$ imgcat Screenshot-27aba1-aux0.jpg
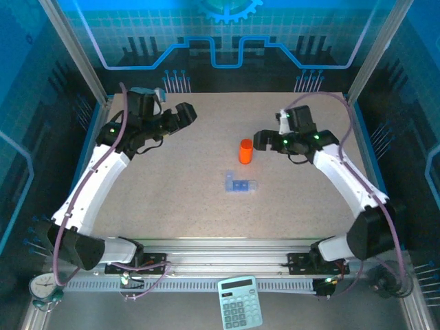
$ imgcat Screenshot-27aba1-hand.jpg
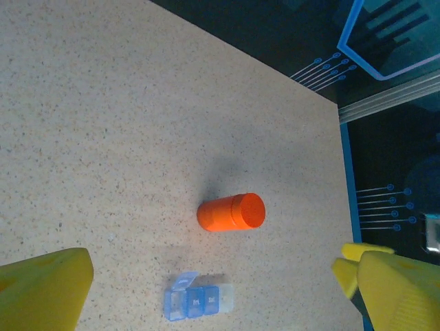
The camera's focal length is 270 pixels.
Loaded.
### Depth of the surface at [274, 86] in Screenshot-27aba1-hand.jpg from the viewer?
Roughly 66.2 centimeters.

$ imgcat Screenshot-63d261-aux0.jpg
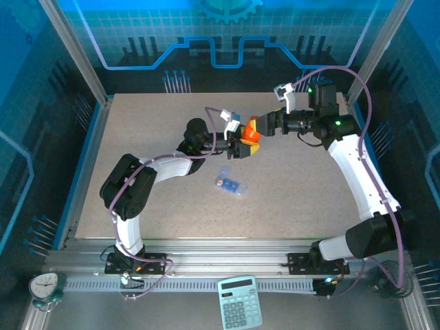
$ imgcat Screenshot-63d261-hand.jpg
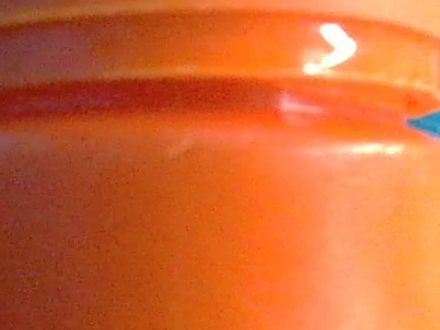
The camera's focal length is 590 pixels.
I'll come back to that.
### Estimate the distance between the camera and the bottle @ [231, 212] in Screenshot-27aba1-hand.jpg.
The depth is 37.9 centimeters.

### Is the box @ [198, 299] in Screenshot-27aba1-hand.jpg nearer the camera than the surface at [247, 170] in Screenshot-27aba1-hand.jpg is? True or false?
True.

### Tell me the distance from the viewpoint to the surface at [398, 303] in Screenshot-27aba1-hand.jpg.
Roughly 7.1 centimeters from the viewpoint.

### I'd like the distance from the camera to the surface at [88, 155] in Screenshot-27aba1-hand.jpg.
Depth: 36.7 centimeters.

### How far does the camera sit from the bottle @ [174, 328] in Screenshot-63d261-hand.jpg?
4.4 centimeters.

